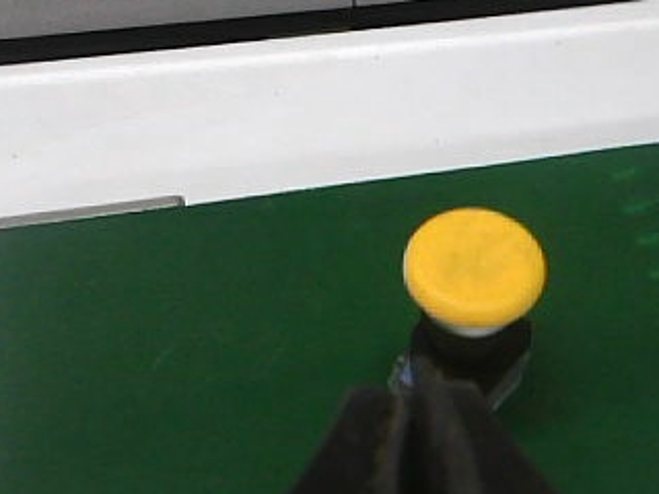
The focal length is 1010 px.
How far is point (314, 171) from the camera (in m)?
0.47
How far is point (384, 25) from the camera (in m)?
0.54
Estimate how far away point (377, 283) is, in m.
0.35
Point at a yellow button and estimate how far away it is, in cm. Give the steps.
Pixel: (474, 266)
Endpoints: (404, 270), (544, 270)
Span in pixels = 544 - 404 = 140 px
Actual span ≈ 3.9 cm
Distance from the camera = focal length · actual span / span in pixels = 1010 · 3.9 / 140 = 28.1 cm
